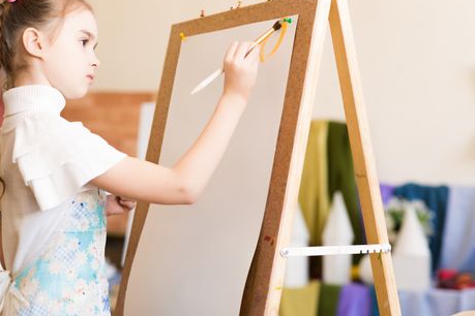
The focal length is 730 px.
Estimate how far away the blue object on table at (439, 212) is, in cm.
276.6
